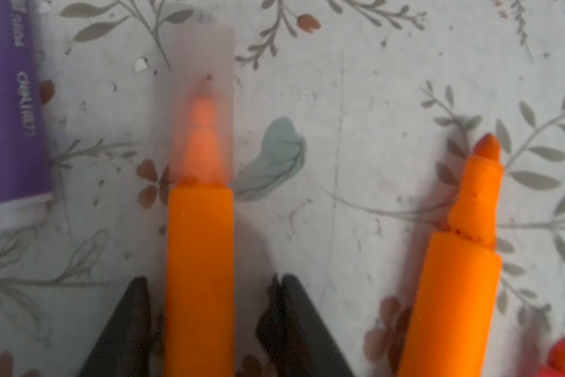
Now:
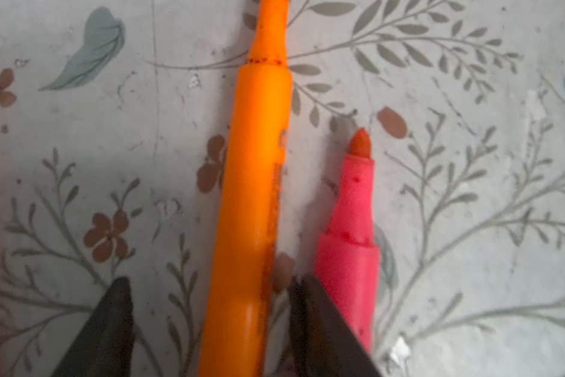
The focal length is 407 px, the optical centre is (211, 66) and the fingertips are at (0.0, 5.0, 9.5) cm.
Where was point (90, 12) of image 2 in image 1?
[272, 120]
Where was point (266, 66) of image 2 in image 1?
[479, 247]
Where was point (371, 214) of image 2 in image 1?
out of view
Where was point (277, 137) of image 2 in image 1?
[482, 334]
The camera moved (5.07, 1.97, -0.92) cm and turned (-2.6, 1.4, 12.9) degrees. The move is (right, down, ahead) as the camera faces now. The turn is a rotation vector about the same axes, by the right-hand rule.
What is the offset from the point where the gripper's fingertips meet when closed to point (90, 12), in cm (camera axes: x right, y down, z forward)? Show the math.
In image 1: (272, 120)
Lens distortion: small
Without the rotation = (272, 120) rotated by (2.6, -1.4, -12.9) degrees = (270, 88)
Shift in x = 270 - 90 = 180 px
Pixels from centre = 270 - 211 = 59 px
Depth = (focal length · move right - pixels from centre · move ahead) / shift = (407 · 5.07 - 59 · (-0.92)) / 180 = (2063.49 - (-54.28)) / 180 = 2117.77 / 180 = 11.8 cm
Right of the camera = (x - centre x) · depth / focal length = (90 - 211) · 11.8 / 407 = -3.5 cm
Down from the camera = (y - centre y) · depth / focal length = (12 - 66) · 11.8 / 407 = -1.6 cm
From the fingertips = (right, down, depth) - fingertips = (-3.5, -1.6, 11.8) - (0.0, 5.0, 9.5) = (-3.5, -6.6, 2.3) cm
Would the fingertips close on that exact spot? no
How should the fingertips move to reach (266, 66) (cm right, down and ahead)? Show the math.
In image 1: (479, 247)
Lens distortion: small
Without the rotation = (479, 247) rotated by (2.6, -1.4, -12.9) degrees = (491, 162)
Shift in x = 491 - 266 = 225 px
Pixels from centre = 491 - 211 = 280 px
Depth = (focal length · move right - pixels from centre · move ahead) / shift = (407 · 5.07 - 280 · (-0.92)) / 225 = (2063.49 - (-257.6)) / 225 = 2321.09 / 225 = 10.3 cm
Right of the camera = (x - centre x) · depth / focal length = (266 - 211) · 10.3 / 407 = 1.4 cm
Down from the camera = (y - centre y) · depth / focal length = (66 - 66) · 10.3 / 407 = 0.0 cm
From the fingertips = (right, down, depth) - fingertips = (1.4, 0.0, 10.3) - (0.0, 5.0, 9.5) = (1.4, -5.0, 0.8) cm
Would the fingertips close on that exact spot? no
